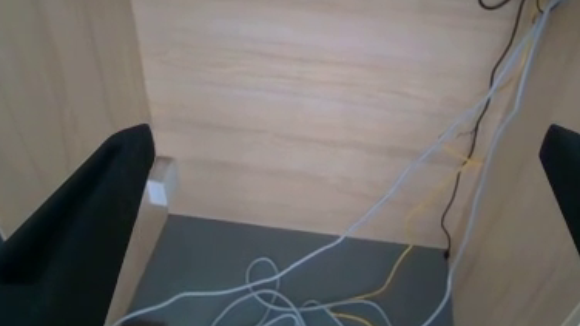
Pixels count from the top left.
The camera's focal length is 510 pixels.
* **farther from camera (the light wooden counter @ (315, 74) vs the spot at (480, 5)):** The light wooden counter @ (315, 74)
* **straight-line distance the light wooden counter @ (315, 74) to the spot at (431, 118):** 0.266m
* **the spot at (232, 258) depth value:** 1.314m
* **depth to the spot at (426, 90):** 1.044m
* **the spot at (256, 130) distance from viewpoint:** 1.174m
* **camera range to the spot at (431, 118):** 1.089m
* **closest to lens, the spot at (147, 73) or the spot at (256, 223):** The spot at (147, 73)
